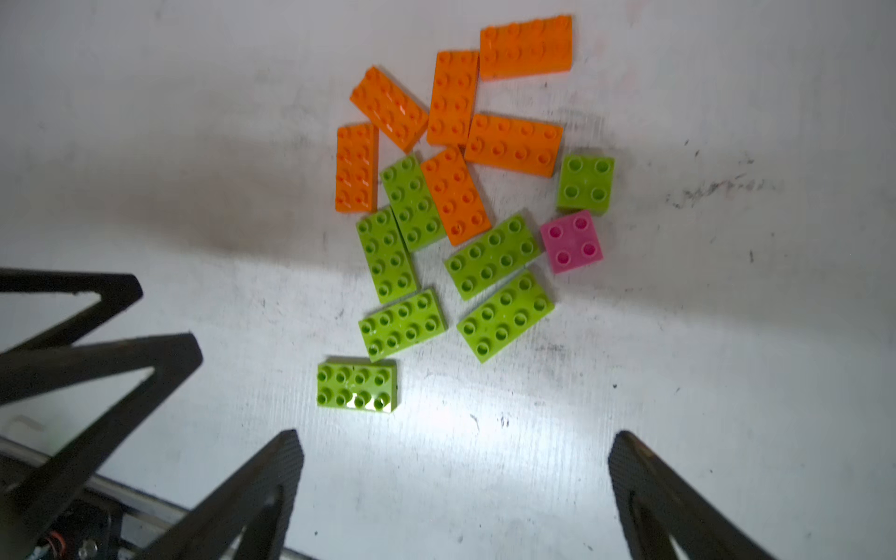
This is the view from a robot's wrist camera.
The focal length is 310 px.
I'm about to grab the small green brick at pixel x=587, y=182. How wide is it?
roughly 3.3 cm
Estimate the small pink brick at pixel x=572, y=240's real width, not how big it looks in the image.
roughly 3.3 cm
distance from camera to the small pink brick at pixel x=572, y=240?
roughly 20.7 cm
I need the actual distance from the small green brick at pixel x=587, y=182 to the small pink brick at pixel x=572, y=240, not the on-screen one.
roughly 3.7 cm
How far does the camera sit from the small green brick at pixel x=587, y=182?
roughly 20.8 cm
